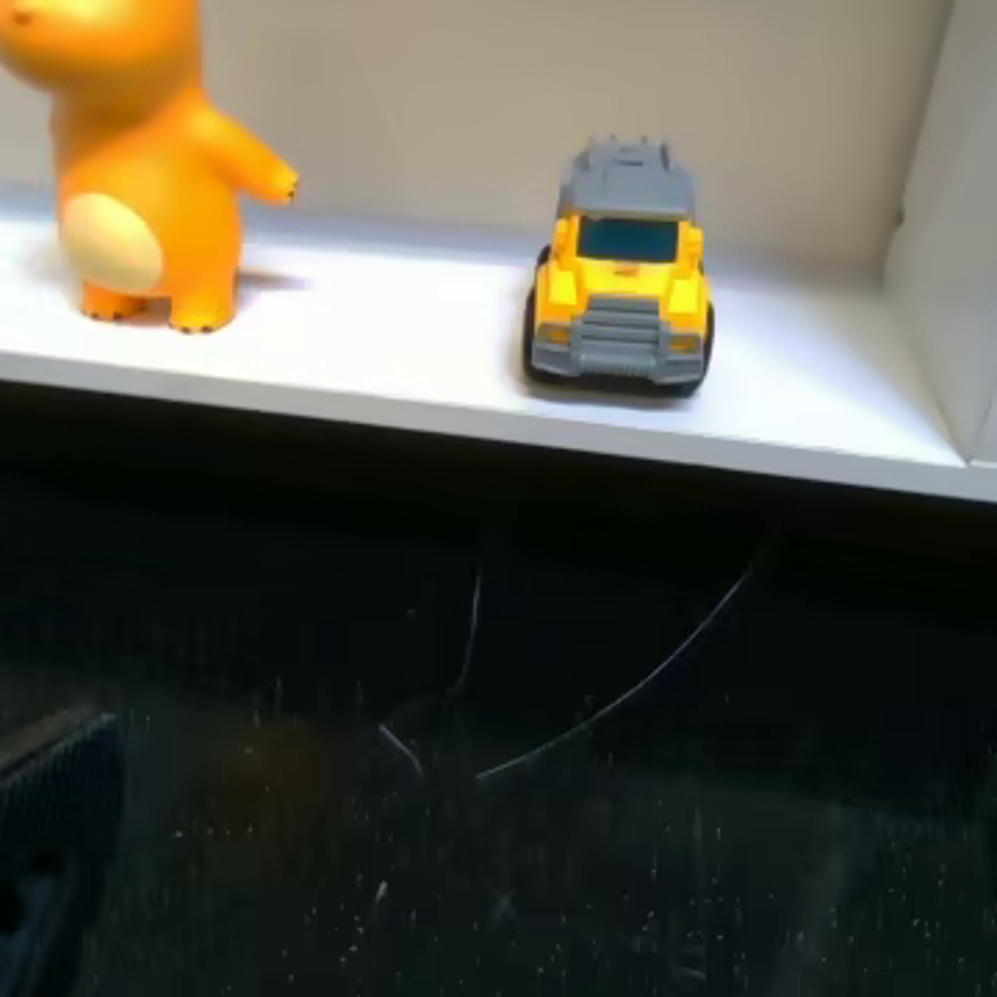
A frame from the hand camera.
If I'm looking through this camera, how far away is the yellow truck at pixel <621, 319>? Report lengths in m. 0.28
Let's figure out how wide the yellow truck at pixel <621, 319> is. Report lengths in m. 0.05
